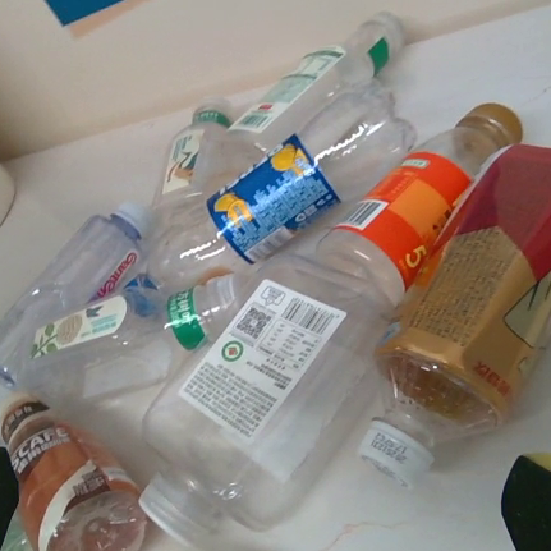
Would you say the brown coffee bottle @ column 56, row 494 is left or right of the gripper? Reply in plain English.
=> Aligning the TCP with the brown coffee bottle @ column 56, row 494 requires a shift to the left.
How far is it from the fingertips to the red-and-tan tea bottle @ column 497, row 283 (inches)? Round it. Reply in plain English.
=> Straight-line range from the fingertips to the red-and-tan tea bottle @ column 497, row 283: 7 in.
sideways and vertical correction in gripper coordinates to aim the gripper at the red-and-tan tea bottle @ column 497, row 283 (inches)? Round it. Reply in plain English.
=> The in-plane displacement from the gripper axis to the red-and-tan tea bottle @ column 497, row 283 amounts to 4 in to the right and 1 in down.
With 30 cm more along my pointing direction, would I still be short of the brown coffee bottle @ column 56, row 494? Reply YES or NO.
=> NO
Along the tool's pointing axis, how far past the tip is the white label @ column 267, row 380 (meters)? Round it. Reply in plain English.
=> Looking down the gripper's axis, the fingertips are behind the white label @ column 267, row 380 by 0.14 m.
